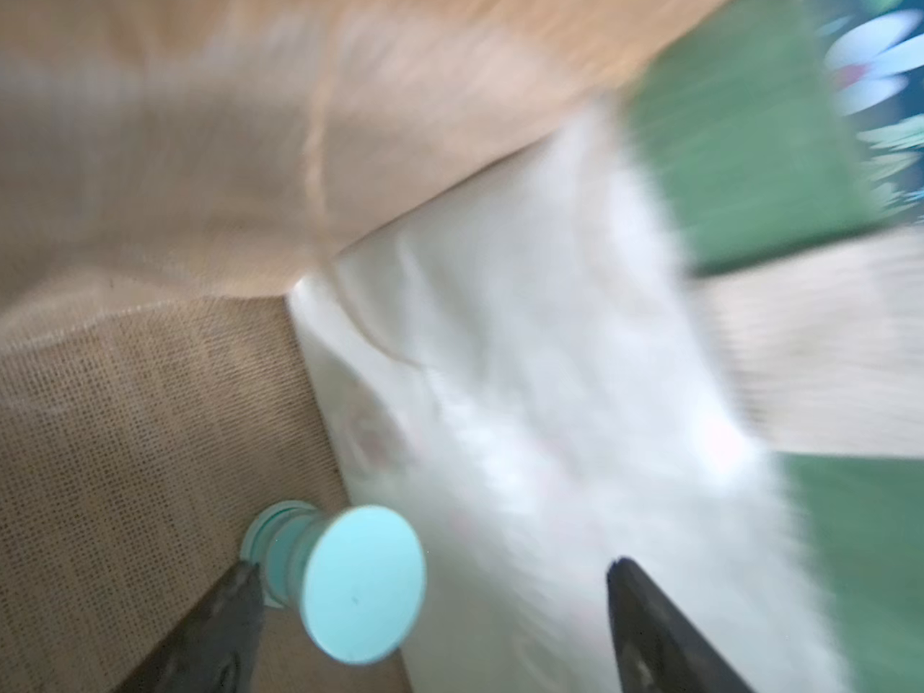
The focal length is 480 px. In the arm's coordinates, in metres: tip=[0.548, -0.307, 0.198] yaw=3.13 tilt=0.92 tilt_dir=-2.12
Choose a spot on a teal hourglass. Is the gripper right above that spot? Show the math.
Teal hourglass: pixel (352, 582)
Where the gripper would land: (245, 511)
Gap right in the picture ~ 0.013 m
Gap up in the picture ~ -0.014 m
Picture right, in the arm's axes = (cos(yaw), sin(yaw)) = (cos(3.13), sin(3.13)) = (-1.000, 0.012)
Picture up, in the arm's axes = (-sin(yaw), cos(yaw)) = (-0.012, -1.000)
Move = gap right * picture right + gap up * picture up = 0.013 * (-1.000, 0.012) + (-0.014) * (-0.012, -1.000) = (-0.013, 0.014) m
New position = tip + move = (0.548, -0.307) + (-0.013, 0.014) = (0.535, -0.293) m
Distance to move = sqrt((-0.013)**2 + 0.014**2) = 0.019 m
Lined up (within 0.02 m)? 0.019 < 0.02, so yes
